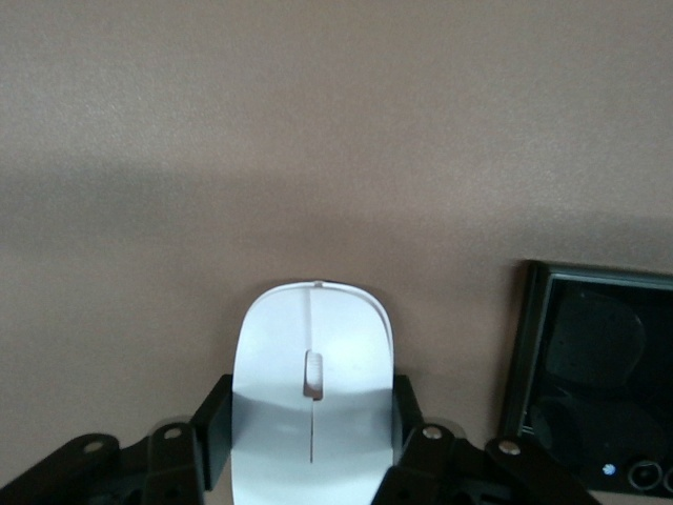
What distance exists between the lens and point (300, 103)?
142 millimetres

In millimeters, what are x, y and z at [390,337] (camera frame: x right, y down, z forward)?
(18, 28, 142)

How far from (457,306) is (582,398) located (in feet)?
0.177

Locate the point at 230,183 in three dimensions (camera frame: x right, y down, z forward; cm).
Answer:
(-3.9, -2.6, 14.7)

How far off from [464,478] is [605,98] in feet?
0.435

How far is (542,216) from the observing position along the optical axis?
0.483ft

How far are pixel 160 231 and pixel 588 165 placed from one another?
15.7 cm

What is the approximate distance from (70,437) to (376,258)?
14.3 cm

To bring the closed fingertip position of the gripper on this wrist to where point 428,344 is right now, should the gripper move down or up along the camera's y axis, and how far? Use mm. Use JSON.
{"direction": "up", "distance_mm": 29}

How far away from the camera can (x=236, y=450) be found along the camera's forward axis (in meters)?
0.141

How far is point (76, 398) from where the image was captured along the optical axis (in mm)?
161

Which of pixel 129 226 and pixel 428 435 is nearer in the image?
pixel 428 435

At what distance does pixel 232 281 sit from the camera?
0.500 feet

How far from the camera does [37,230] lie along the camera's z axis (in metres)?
0.150

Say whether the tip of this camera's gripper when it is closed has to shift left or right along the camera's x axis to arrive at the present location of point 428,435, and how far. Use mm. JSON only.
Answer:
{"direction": "right", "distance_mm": 35}

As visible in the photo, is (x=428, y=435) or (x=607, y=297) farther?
(x=607, y=297)

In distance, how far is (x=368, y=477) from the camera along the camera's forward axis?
141 millimetres

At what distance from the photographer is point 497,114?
0.466 ft

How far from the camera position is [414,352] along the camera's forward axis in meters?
0.156

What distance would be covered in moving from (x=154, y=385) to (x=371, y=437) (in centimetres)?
8.7

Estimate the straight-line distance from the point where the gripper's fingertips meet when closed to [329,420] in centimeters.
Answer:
2.8

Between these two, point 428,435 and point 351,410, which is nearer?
point 428,435

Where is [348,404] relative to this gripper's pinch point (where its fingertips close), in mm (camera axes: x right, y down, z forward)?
(13, -12, -26)

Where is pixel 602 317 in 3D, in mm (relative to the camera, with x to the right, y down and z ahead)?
(91, 21, 140)

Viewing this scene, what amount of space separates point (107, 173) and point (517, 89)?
0.149m
